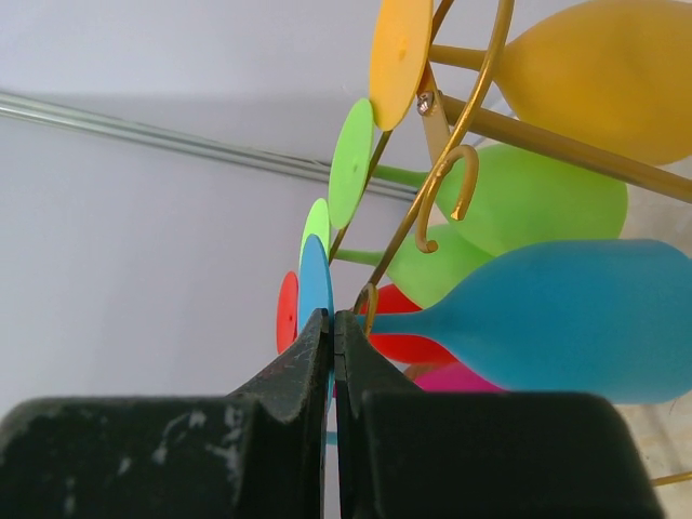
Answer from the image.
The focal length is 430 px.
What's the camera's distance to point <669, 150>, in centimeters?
21.7 cm

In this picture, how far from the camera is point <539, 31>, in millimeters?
202 mm

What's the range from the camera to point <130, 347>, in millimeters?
748 mm

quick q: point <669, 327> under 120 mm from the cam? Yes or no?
no

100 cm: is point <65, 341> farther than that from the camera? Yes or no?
no

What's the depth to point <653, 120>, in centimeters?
20.2 cm

